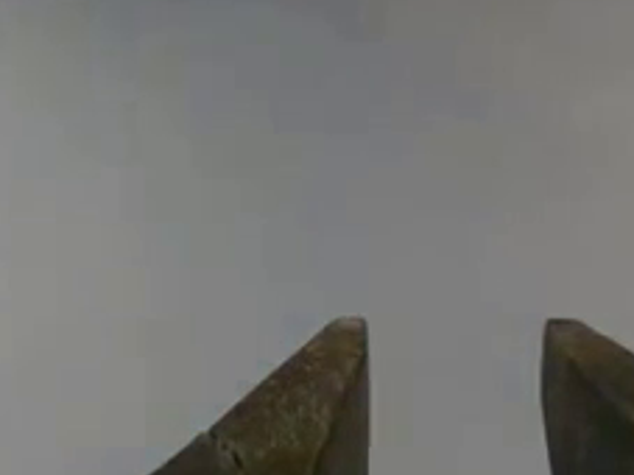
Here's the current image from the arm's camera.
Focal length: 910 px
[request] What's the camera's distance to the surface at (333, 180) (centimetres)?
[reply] 28.5 cm, roughly.
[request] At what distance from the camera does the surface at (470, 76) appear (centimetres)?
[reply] 29.7 cm.
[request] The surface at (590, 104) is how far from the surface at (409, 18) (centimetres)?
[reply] Roughly 6.9 cm.
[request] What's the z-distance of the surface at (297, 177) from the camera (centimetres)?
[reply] I'd say 28.6 cm.
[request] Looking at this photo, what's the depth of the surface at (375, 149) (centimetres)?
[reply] Roughly 28.8 cm.
